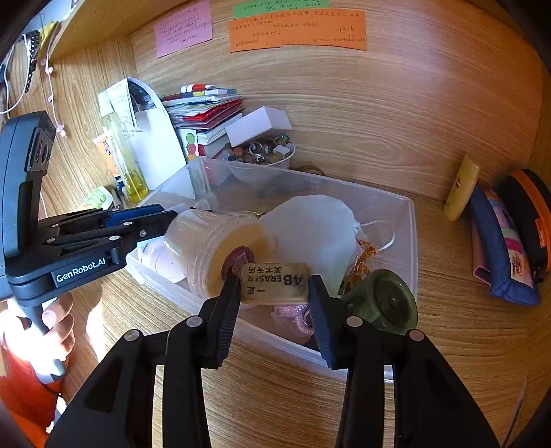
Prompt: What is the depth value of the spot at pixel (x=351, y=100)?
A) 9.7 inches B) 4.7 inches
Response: A

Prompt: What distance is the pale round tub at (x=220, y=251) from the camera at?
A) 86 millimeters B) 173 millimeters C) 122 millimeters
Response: C

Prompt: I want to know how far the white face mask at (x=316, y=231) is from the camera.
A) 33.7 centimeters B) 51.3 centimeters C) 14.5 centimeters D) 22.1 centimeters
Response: C

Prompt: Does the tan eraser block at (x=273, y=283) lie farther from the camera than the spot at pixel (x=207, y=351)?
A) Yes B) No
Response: A

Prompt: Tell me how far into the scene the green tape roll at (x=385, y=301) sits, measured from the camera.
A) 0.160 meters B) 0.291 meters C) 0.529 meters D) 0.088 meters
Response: D

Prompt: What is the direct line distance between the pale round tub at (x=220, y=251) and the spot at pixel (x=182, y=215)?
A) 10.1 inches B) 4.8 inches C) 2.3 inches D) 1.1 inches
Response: C

